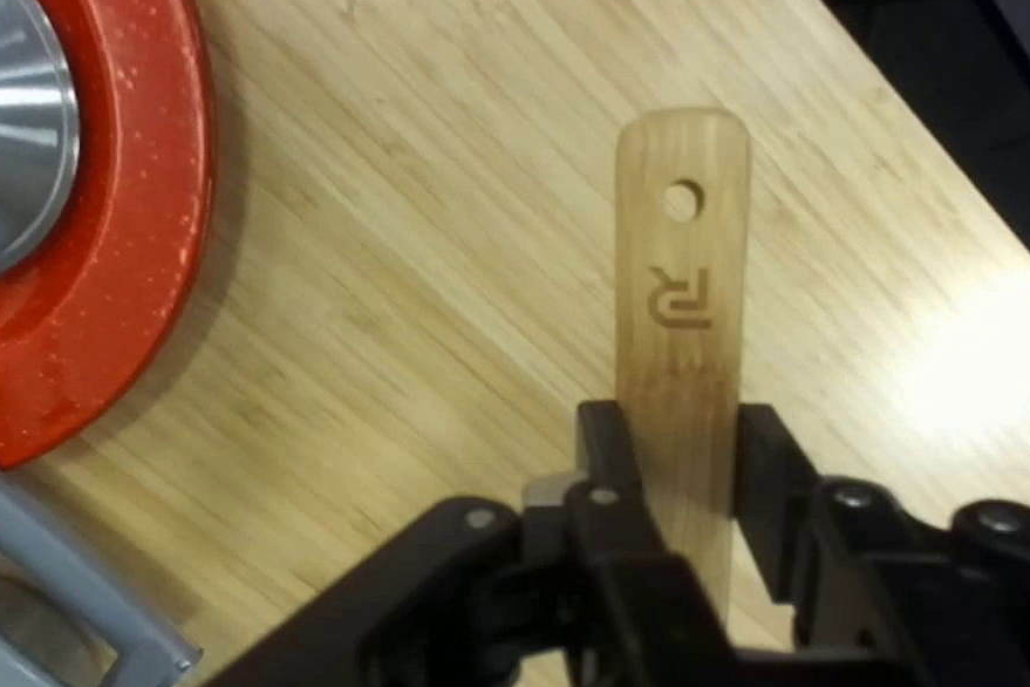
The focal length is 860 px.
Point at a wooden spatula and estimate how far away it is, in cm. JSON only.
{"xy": [683, 149], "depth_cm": 15.3}
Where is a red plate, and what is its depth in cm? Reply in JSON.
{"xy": [11, 354], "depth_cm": 29.2}
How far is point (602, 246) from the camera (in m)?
0.302
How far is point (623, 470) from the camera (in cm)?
13.7
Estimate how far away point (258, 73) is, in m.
0.278
